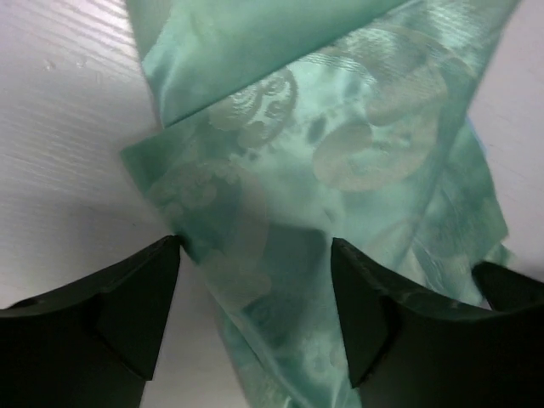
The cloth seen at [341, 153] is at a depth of 6.4 inches.
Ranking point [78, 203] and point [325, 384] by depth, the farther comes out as point [325, 384].
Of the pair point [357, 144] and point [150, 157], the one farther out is point [357, 144].
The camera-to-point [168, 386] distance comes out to 7.4 inches.
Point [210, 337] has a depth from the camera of 7.4 inches.
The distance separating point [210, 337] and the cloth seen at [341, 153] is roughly 4.8 inches.
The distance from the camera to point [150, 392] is 7.4 inches.
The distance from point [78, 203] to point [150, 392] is 4.6 inches.
